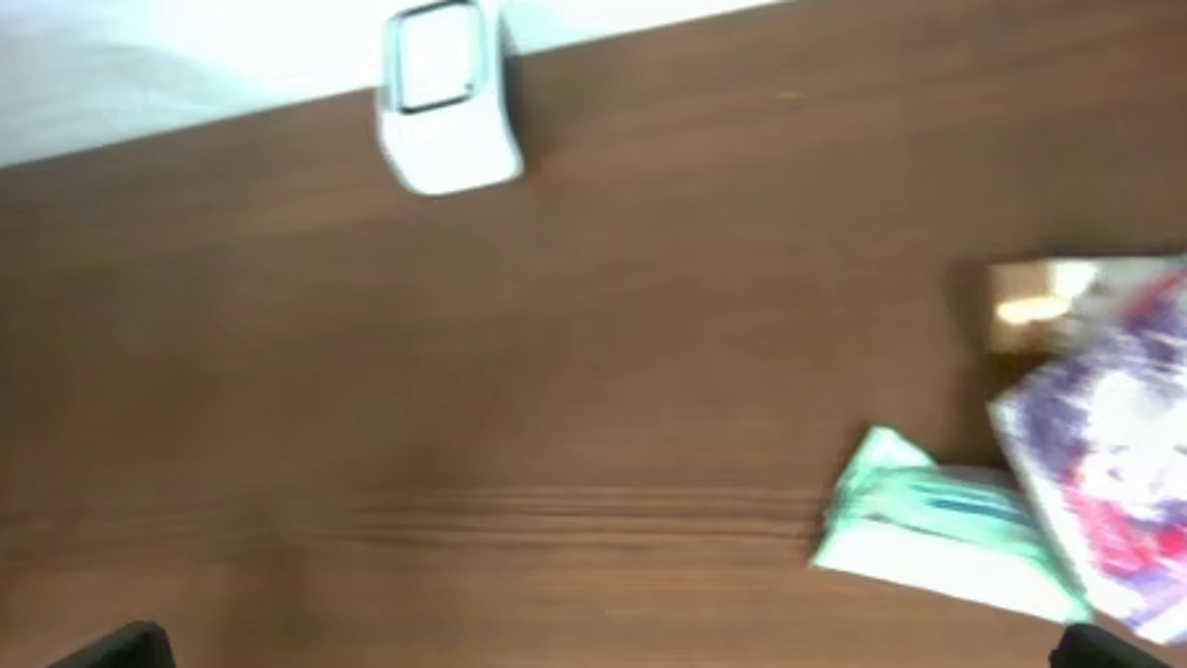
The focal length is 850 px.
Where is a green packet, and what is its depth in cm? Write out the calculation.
Location: (934, 527)
Opposite edges: (950, 594), (979, 469)
Size in the image = √((979 − 950)² + (594 − 469)²) = 128 px
Physical size ≈ 6.1 cm
Depth = focal length × physical size / size in the image = 850 × 6.1 / 128 = 40.5 cm
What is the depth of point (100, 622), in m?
0.56
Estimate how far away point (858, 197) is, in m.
0.54
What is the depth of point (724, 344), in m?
0.52
